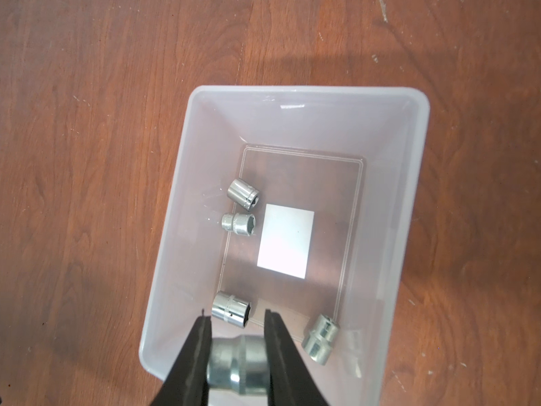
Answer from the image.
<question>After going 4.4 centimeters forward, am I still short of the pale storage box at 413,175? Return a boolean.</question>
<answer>false</answer>
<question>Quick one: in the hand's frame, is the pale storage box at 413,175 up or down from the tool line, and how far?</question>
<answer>up: 5.6 centimeters</answer>
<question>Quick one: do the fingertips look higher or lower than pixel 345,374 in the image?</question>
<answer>higher</answer>
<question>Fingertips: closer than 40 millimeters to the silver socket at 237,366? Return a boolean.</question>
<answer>true</answer>
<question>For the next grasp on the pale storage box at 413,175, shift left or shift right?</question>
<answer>right</answer>
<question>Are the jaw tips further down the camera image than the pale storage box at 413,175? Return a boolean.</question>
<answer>true</answer>
